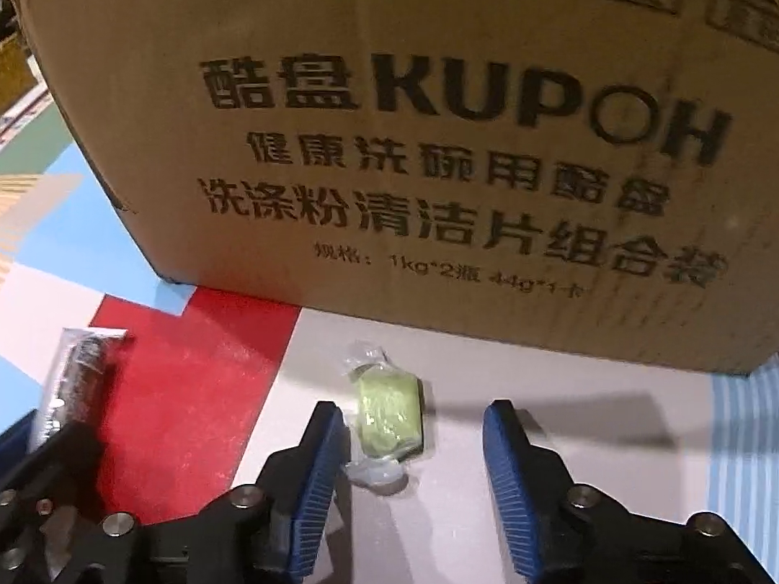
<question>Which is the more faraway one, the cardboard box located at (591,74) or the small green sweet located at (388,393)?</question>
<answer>small green sweet</answer>
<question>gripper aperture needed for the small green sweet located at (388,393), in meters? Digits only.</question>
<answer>0.017</answer>
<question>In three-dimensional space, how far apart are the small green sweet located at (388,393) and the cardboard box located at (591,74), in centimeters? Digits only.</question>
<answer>9.8</answer>
